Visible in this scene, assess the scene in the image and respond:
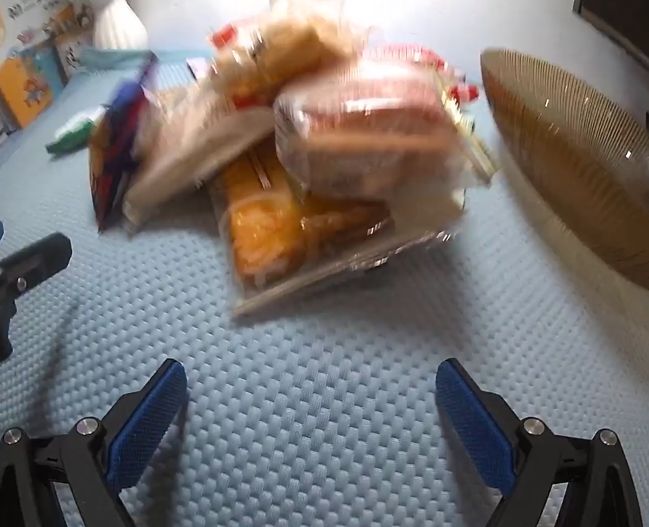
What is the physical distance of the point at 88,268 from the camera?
0.143 meters

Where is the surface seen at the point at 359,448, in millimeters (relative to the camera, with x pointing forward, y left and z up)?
(100, -14, -68)

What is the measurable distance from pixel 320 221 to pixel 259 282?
0.035m

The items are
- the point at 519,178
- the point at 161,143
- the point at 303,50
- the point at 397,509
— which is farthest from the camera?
the point at 519,178

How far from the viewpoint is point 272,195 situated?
0.418 feet

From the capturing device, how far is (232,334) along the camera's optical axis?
0.126 meters

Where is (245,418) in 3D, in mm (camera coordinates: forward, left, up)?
(105, 30, -59)

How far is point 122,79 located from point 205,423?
18.55 inches

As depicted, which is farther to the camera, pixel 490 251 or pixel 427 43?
pixel 427 43

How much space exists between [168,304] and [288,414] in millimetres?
76

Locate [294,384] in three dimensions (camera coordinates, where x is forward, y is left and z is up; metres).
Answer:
(0.114, 0.011, -0.047)

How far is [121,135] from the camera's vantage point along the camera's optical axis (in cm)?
13.8

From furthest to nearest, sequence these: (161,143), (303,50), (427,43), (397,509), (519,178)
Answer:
(427,43), (519,178), (161,143), (303,50), (397,509)

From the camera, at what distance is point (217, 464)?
0.094 m

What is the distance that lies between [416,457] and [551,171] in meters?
0.131

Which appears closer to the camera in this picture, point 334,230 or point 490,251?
point 334,230

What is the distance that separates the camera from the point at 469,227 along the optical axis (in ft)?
0.532

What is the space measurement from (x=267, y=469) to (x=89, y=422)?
0.066 m

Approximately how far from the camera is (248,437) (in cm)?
10.1

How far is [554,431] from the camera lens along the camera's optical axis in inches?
3.81

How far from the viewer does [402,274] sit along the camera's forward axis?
144 millimetres

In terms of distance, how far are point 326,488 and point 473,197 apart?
0.577ft

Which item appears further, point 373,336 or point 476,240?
point 476,240
